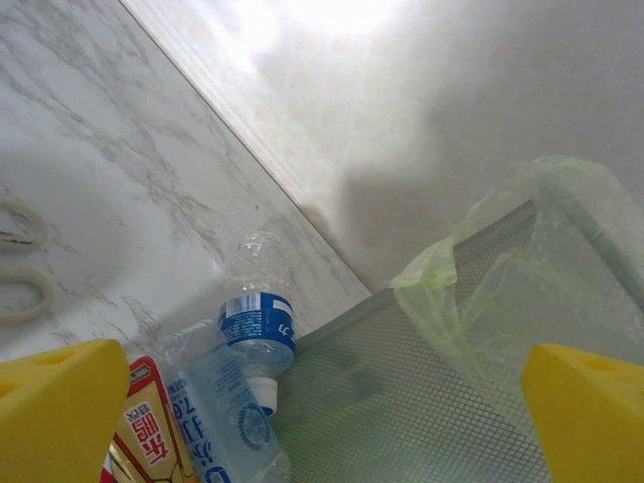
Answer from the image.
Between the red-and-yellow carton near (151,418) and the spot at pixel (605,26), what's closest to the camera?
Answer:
red-and-yellow carton near (151,418)
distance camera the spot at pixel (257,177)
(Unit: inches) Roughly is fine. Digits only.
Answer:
22
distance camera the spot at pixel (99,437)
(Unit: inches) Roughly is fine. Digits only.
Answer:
3
